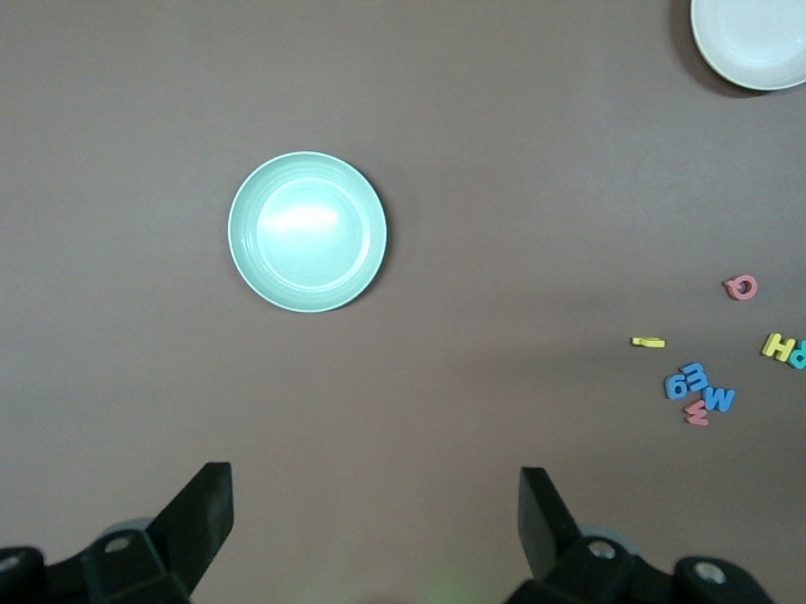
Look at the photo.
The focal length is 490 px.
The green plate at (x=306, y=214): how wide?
19.9 centimetres

